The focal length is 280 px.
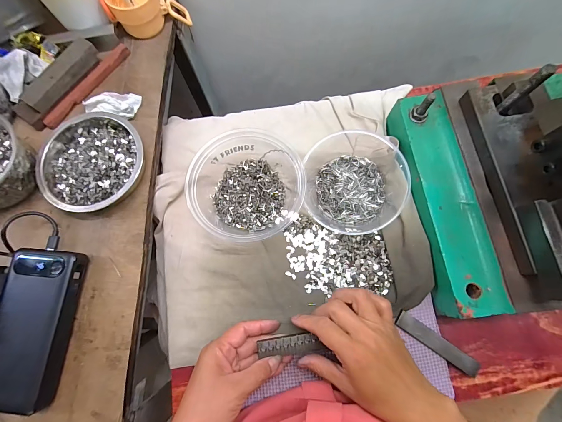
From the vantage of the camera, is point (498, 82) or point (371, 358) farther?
point (498, 82)

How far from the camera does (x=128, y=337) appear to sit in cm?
30.1

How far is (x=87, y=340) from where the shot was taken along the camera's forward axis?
0.301m

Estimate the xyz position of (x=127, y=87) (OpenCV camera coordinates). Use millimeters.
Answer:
(-211, -170, 380)

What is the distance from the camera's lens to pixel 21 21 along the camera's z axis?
0.362 metres

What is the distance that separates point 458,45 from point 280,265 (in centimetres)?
54.7

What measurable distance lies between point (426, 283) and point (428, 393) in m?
0.106

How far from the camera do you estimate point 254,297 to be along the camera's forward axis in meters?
0.332

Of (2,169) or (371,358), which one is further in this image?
(2,169)

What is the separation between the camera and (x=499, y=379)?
12.11 inches

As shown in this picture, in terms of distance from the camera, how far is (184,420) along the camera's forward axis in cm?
24.1

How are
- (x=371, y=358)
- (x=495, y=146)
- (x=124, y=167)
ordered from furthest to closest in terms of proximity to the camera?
(x=124, y=167)
(x=495, y=146)
(x=371, y=358)

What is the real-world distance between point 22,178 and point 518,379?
0.605 metres

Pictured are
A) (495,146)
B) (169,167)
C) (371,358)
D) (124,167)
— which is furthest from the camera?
(169,167)

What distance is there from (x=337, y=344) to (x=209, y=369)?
12.3 centimetres

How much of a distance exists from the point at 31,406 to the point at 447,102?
0.544 meters

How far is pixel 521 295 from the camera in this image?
0.265 metres

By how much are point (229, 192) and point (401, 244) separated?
0.217 m

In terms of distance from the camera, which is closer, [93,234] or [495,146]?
[495,146]

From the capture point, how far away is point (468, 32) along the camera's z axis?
0.504m

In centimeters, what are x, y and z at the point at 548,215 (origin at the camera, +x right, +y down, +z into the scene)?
(23.5, 0.4, 24.2)

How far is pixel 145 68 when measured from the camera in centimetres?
38.5

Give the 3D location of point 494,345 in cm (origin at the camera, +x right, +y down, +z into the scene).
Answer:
(24.5, 15.4, 31.7)
